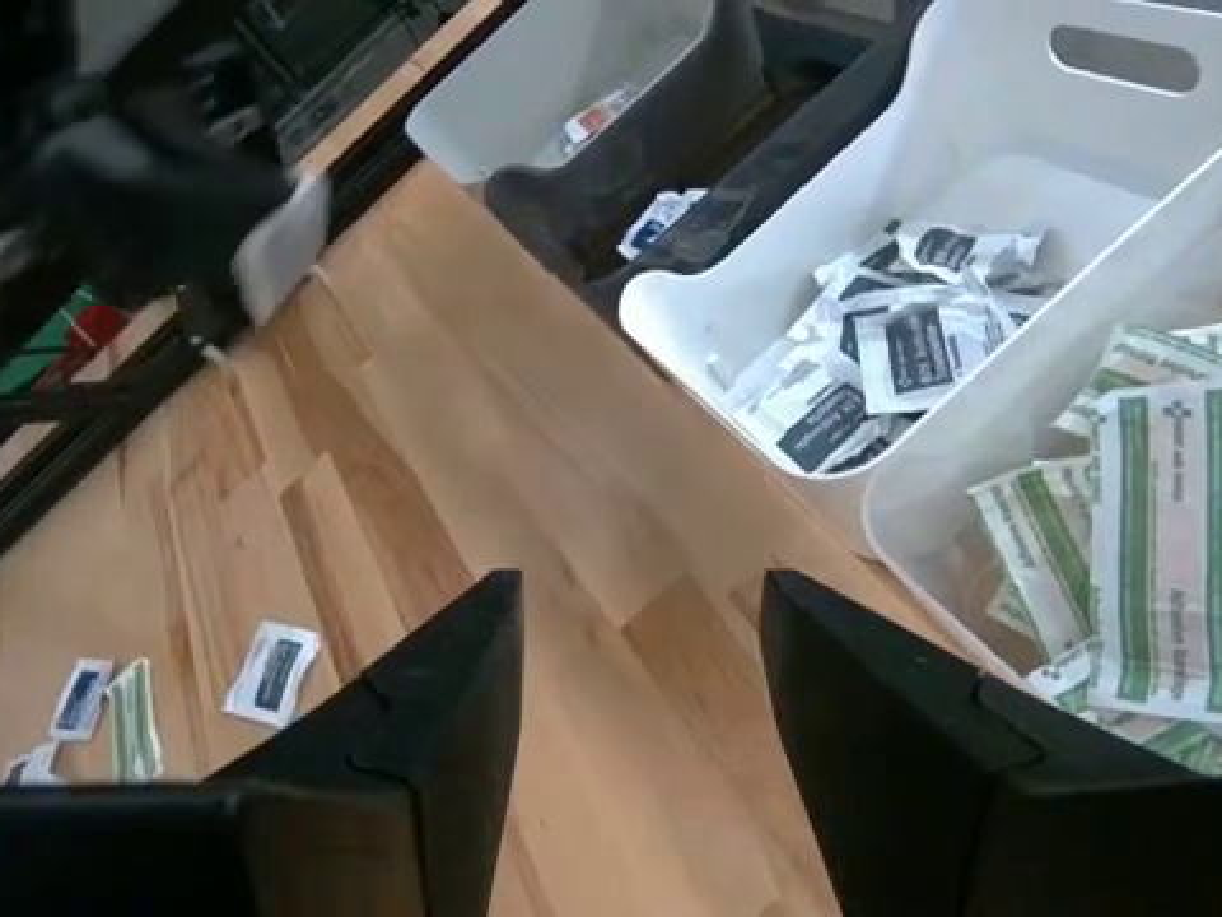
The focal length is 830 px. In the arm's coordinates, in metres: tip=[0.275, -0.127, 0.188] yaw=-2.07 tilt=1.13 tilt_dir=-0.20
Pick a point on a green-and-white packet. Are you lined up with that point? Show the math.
Green-and-white packet: pixel (1167, 424)
Going straight down, the gripper lands at: (962, 883)
Error right in the image ≈ 0.091 m
Error up in the image ≈ 0.092 m
Image right, in the arm's axes = (cos(yaw), sin(yaw)) = (cos(-2.07), sin(-2.07)) = (-0.479, -0.878)
Image up, in the arm's axes = (-sin(yaw), cos(yaw)) = (0.878, -0.479)
Move = error right × image right + error up × image up = 0.091 × (-0.479, -0.878) + 0.092 × (0.878, -0.479) = (0.037, -0.124) m
Goal = tip + move = (0.275, -0.127) + (0.037, -0.124) = (0.312, -0.251) m
Length of the move = √(0.037² + (-0.124)²) = 0.129 m
Lined up (within 0.02 m)? 0.129 ≥ 0.02, so no
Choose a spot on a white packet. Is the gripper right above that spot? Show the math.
White packet: pixel (263, 696)
Going straight down, the gripper lands at: (962, 883)
Error right in the image ≈ -0.320 m
Error up in the image ≈ 0.123 m
Image right, in the arm's axes = (cos(yaw), sin(yaw)) = (cos(-2.07), sin(-2.07)) = (-0.479, -0.878)
Image up, in the arm's axes = (-sin(yaw), cos(yaw)) = (0.878, -0.479)
Move = error right × image right + error up × image up = -0.320 × (-0.479, -0.878) + 0.123 × (0.878, -0.479) = (0.261, 0.222) m
Goal = tip + move = (0.275, -0.127) + (0.261, 0.222) = (0.536, 0.095) m
Length of the move = √(0.261² + 0.222²) = 0.343 m
Lined up (within 0.02 m)? 0.343 ≥ 0.02, so no
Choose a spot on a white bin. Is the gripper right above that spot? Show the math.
White bin: pixel (1014, 141)
Going straight down, the gripper lands at: (962, 883)
Error right in the image ≈ 0.105 m
Error up in the image ≈ 0.271 m
Image right, in the arm's axes = (cos(yaw), sin(yaw)) = (cos(-2.07), sin(-2.07)) = (-0.479, -0.878)
Image up, in the arm's axes = (-sin(yaw), cos(yaw)) = (0.878, -0.479)
Move = error right × image right + error up × image up = 0.105 × (-0.479, -0.878) + 0.271 × (0.878, -0.479) = (0.188, -0.222) m
Goal = tip + move = (0.275, -0.127) + (0.188, -0.222) = (0.463, -0.349) m
Length of the move = √(0.188² + (-0.222)²) = 0.291 m
Lined up (within 0.02 m)? 0.291 ≥ 0.02, so no
